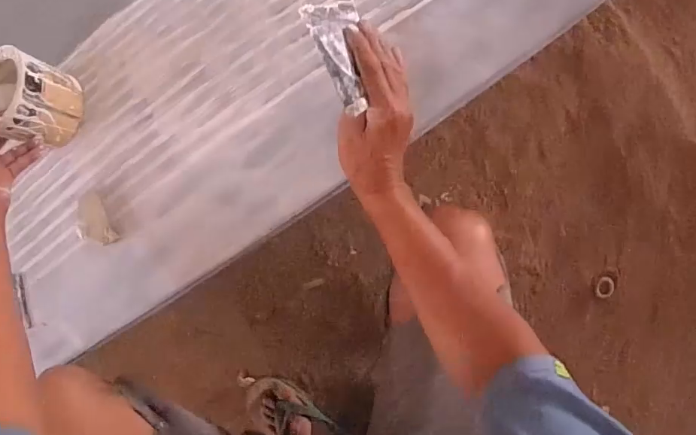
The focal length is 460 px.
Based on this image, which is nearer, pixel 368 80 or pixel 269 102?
pixel 368 80

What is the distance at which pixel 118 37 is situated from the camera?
54.3 centimetres

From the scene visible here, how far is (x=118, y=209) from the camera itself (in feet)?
1.721

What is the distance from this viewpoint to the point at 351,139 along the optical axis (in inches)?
16.94

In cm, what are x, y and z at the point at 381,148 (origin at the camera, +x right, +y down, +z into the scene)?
(3.1, -6.4, 42.6)

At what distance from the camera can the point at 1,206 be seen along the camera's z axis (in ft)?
1.325

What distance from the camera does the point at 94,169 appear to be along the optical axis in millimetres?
532

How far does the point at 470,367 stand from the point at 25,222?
58.8cm

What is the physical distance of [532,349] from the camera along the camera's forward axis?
1.209 feet

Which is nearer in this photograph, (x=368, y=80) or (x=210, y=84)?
(x=368, y=80)

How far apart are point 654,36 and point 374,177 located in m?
0.761

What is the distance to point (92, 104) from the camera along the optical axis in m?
0.548

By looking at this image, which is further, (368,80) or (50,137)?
(50,137)

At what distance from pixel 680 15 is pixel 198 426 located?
118.2cm

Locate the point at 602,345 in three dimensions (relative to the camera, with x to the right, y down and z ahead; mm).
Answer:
(479, 267, 768)

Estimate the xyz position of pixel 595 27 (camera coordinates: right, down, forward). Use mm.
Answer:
(494, -351, 759)

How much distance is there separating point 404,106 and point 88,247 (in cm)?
42.7

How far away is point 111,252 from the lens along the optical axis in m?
0.524

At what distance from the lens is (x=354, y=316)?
80.3 centimetres

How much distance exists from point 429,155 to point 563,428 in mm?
560

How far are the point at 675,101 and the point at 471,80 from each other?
598 mm
